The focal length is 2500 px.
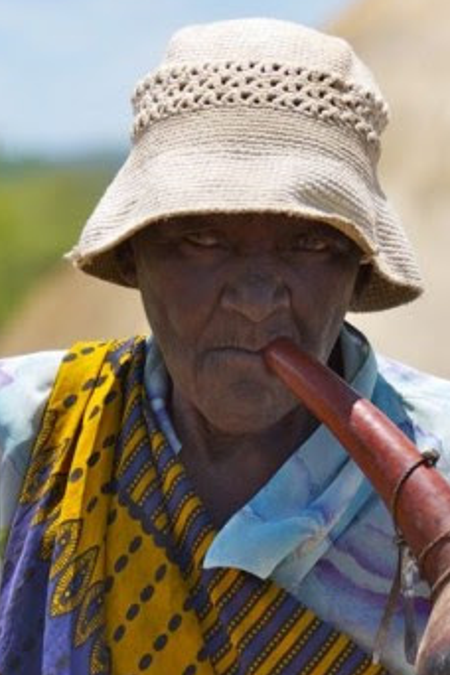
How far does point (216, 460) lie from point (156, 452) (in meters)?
0.06

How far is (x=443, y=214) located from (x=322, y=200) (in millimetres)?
14874

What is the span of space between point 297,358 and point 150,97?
0.31 m

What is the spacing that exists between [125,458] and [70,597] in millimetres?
164

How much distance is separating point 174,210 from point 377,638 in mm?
454

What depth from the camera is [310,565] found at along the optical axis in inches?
95.1

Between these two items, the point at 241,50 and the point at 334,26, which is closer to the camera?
the point at 241,50

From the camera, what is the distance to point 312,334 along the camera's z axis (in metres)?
2.39

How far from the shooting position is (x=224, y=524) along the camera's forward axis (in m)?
2.48

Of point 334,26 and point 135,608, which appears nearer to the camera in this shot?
point 135,608

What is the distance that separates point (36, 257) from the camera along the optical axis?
72.2m

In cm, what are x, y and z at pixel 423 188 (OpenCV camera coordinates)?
(136, -102, 1725)

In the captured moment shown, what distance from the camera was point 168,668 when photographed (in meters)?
2.39

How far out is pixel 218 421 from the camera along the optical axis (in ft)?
7.92

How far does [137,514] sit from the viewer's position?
8.08 feet

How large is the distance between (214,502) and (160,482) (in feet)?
0.19

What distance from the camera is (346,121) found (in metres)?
2.41

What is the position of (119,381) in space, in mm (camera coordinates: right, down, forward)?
(-108, 45, 2552)

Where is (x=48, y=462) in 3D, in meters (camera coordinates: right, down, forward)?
(-0.18, 0.13, 2.54)

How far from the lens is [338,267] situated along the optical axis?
241cm

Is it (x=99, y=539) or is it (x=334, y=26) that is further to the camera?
(x=334, y=26)
